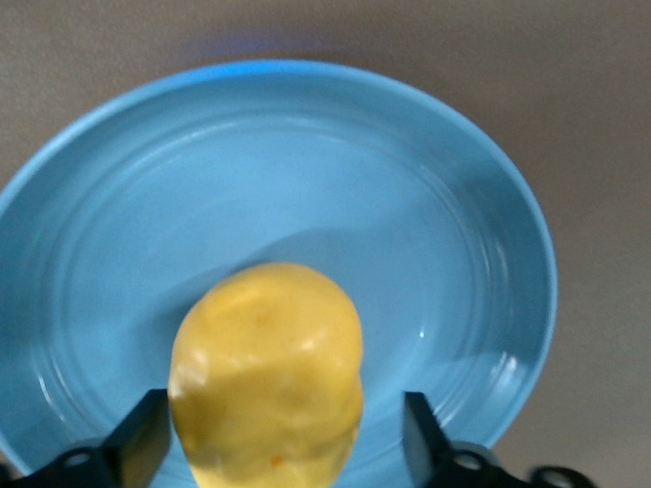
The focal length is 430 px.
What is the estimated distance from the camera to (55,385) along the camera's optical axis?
0.509 feet

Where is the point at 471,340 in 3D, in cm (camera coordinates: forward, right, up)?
(17.6, 5.9, -4.0)

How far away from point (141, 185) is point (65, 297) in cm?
5.0

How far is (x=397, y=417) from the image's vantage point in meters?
0.192

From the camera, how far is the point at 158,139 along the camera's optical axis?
13.2 centimetres

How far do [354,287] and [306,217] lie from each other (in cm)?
3.4

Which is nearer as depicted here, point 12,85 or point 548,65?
point 12,85

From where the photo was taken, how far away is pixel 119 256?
14.5 cm

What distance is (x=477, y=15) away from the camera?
0.445ft

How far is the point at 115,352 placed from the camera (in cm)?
15.9

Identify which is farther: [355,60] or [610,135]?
[610,135]

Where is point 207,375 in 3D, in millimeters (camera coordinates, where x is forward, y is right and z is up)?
(124, -34, -38)

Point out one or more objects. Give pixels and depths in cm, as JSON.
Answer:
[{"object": "potato", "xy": [266, 378], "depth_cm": 12.3}, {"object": "plate", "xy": [295, 168], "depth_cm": 14.3}]

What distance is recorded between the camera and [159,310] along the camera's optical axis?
0.156 metres

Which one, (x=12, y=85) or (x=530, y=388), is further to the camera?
(x=530, y=388)

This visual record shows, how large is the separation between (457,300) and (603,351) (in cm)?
9.2

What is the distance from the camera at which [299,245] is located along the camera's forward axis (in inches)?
6.07

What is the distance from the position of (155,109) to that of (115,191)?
3.1 centimetres
